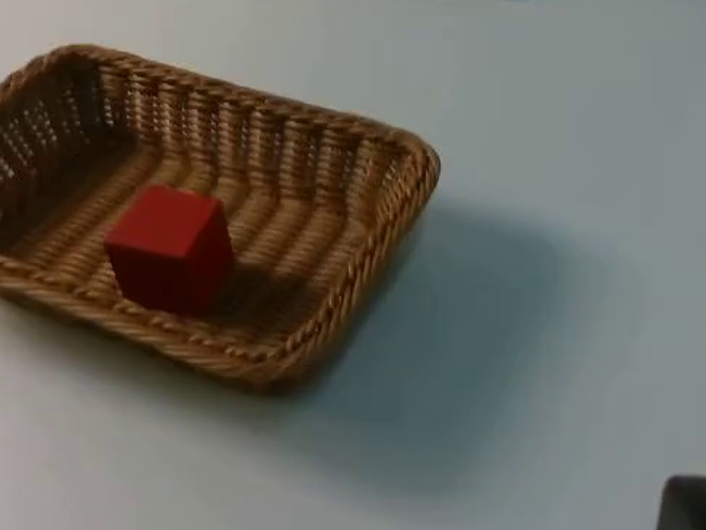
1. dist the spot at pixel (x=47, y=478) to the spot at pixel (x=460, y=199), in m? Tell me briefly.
Just about 0.304 m.
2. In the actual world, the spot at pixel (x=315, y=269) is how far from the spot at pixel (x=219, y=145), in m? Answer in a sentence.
My estimate is 0.118 m.
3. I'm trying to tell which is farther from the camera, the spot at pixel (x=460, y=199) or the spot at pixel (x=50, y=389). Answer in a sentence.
The spot at pixel (x=460, y=199) is further away.
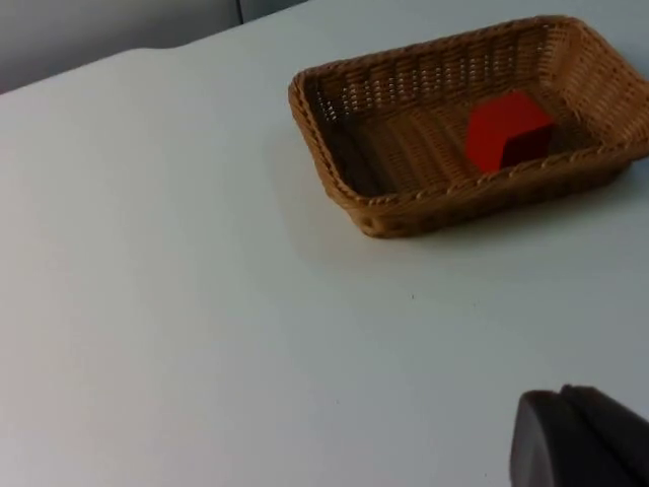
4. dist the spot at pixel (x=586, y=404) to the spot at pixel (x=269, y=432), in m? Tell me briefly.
Just about 0.334 m.
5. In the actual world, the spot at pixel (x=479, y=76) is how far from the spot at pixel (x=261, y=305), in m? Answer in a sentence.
My estimate is 0.313 m.
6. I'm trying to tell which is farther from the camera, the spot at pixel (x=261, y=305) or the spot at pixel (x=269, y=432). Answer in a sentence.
The spot at pixel (x=261, y=305) is further away.
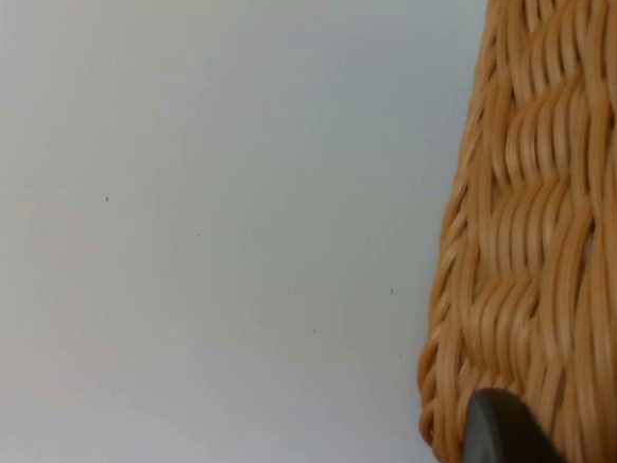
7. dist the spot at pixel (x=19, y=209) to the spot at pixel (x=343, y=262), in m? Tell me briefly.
Just about 0.128 m.
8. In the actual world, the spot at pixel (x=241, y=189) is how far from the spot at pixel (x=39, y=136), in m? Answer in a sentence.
My estimate is 0.076 m.
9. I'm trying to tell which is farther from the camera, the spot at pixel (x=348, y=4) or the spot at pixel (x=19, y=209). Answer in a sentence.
The spot at pixel (x=348, y=4) is further away.
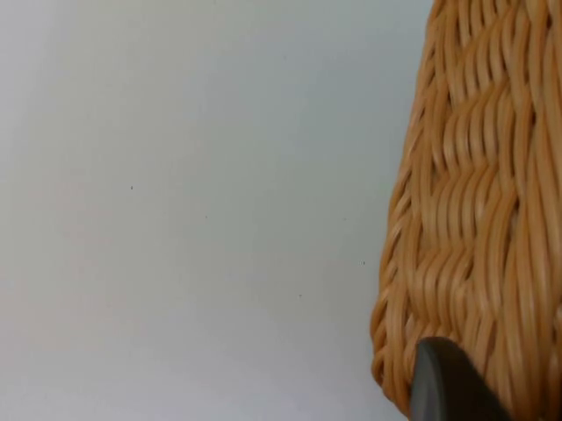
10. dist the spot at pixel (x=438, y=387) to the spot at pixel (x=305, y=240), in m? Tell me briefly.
Just about 0.182 m.
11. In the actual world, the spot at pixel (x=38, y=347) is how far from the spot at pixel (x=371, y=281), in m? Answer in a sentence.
My estimate is 0.166 m.
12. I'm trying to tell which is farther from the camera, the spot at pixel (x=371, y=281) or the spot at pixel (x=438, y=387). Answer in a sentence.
The spot at pixel (x=371, y=281) is further away.
